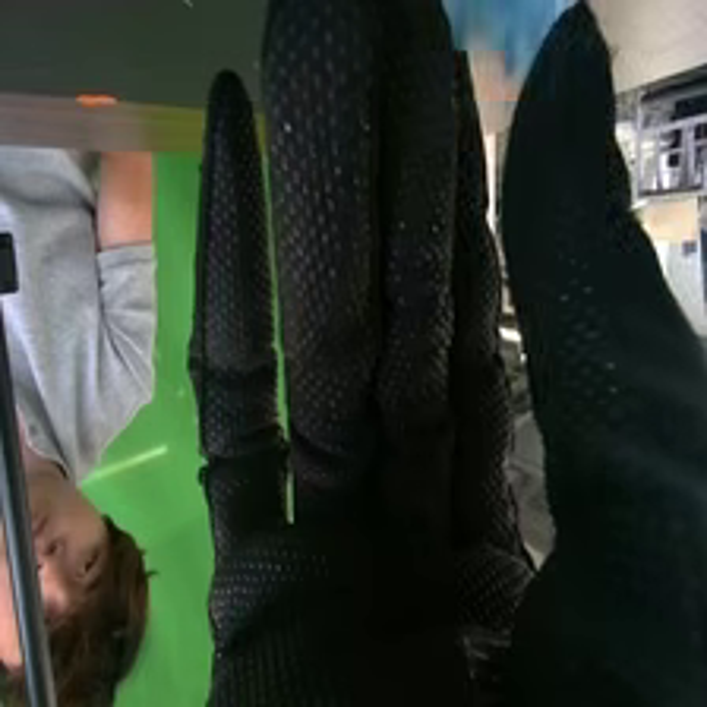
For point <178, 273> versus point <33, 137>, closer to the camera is point <33, 137>.
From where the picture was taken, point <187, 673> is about 130.6 cm away.
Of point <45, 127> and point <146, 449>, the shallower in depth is point <45, 127>.
